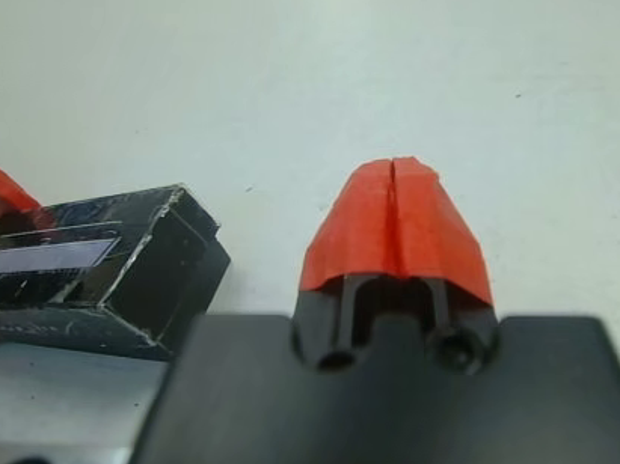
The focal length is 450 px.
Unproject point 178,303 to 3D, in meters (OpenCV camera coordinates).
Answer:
(-0.045, 0.025, 0.171)

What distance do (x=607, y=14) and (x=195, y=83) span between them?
27.2 cm

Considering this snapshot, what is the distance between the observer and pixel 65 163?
0.292 m

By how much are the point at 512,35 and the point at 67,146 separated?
28.4cm

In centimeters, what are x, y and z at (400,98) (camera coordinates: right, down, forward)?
(5.1, -7.6, 24.9)

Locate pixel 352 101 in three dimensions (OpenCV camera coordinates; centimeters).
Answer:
(2.4, -7.6, 25.8)

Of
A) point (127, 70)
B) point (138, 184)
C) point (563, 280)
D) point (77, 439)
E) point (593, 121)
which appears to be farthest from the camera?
point (127, 70)

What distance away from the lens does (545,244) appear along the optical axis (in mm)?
164

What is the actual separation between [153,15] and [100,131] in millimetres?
167

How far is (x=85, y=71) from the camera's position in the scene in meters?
0.372

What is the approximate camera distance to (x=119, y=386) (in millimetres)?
182

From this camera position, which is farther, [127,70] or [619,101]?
[127,70]

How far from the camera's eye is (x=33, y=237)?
0.196 meters

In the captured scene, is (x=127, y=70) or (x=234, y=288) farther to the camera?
(x=127, y=70)

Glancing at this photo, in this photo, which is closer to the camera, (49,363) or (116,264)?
(116,264)

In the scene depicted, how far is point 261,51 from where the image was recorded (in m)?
0.324

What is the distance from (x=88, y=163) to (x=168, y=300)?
6.16 inches

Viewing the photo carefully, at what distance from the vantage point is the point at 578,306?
145mm

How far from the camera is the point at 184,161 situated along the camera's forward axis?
0.262 metres

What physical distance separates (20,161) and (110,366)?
0.594ft

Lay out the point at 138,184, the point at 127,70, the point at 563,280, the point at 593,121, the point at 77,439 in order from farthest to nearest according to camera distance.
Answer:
1. the point at 127,70
2. the point at 138,184
3. the point at 593,121
4. the point at 77,439
5. the point at 563,280

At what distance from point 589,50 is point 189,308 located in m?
0.247

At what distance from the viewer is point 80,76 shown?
368mm
